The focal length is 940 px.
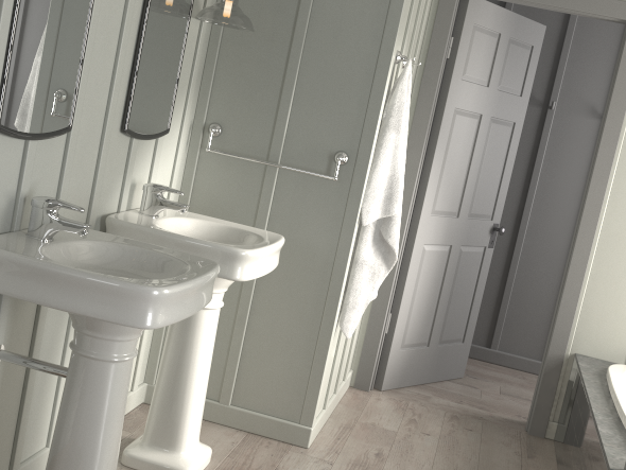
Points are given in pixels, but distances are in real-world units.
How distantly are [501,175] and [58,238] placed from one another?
126 inches

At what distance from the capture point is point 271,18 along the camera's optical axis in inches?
150

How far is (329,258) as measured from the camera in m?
3.86

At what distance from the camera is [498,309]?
19.9ft

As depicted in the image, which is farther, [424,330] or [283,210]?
[424,330]

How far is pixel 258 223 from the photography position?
3.89m

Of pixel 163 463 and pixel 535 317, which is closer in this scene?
pixel 163 463

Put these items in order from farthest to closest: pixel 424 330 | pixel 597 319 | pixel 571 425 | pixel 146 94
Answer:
pixel 424 330 → pixel 597 319 → pixel 571 425 → pixel 146 94

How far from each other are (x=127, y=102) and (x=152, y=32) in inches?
10.3

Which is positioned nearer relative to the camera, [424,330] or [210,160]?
[210,160]

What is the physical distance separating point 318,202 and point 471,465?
138cm

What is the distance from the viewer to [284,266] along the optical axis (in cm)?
390

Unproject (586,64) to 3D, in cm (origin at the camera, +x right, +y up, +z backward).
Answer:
(170, 106, -579)

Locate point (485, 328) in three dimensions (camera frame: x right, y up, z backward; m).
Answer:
(1.12, -0.61, -6.08)

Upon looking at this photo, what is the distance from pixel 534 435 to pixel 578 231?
1.06 metres

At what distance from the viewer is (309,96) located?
3.81 m

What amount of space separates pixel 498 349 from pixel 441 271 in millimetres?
1222

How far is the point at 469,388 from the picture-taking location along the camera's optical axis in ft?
17.6

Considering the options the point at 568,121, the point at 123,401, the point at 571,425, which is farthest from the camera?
the point at 568,121

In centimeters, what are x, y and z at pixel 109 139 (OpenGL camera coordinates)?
(-67, 32, -311)

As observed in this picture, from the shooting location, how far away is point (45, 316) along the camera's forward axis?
2953 millimetres

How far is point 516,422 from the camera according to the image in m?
4.92

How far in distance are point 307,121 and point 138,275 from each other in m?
1.30
